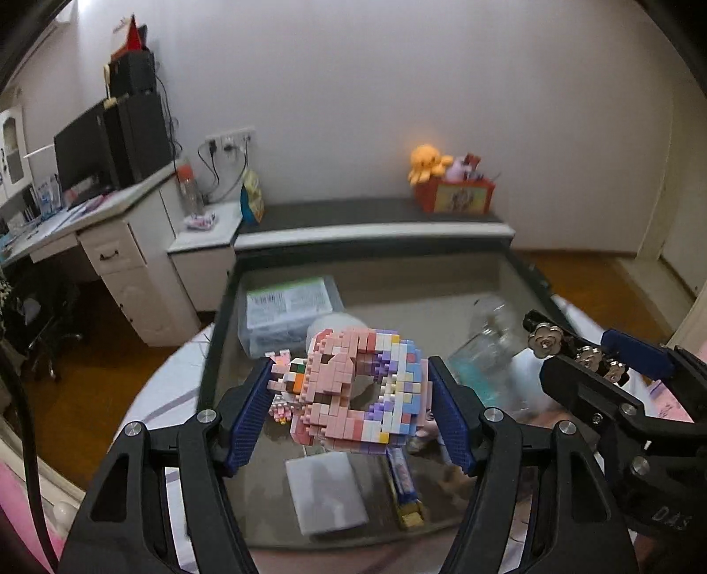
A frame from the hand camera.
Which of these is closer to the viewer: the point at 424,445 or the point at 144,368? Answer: the point at 424,445
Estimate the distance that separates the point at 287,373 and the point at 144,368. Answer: about 1.318 metres
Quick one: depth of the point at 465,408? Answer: about 0.069 metres
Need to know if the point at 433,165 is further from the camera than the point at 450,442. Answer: yes
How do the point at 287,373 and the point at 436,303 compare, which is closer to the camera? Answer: the point at 287,373
